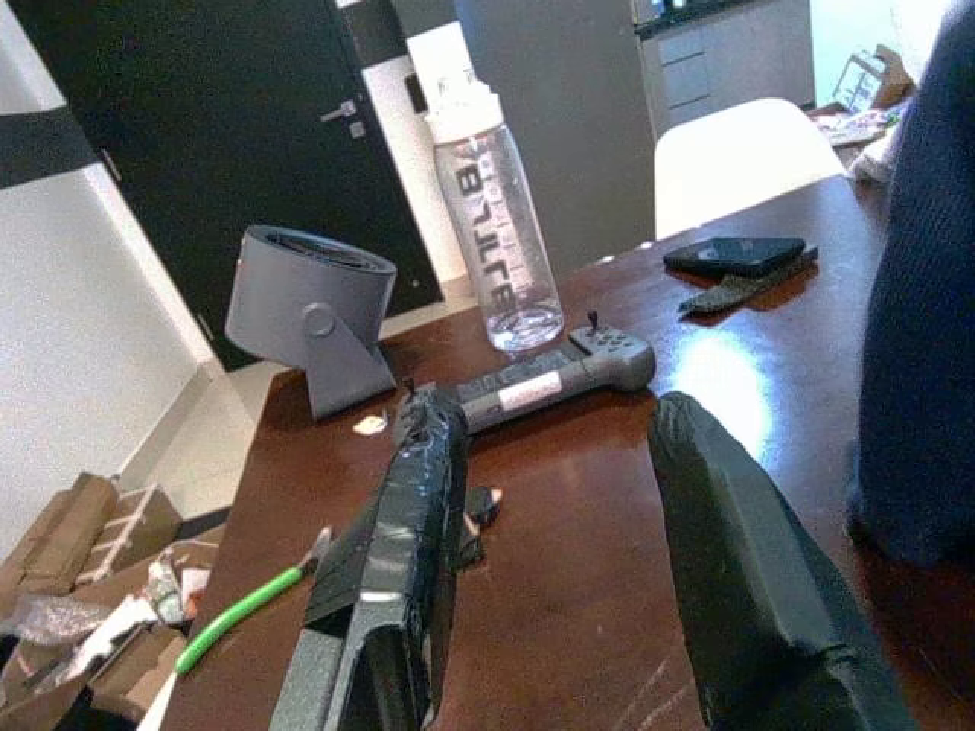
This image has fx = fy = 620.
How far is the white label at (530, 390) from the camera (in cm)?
44.3
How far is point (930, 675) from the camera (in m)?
0.24
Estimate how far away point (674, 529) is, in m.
0.10
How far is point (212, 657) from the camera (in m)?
0.35
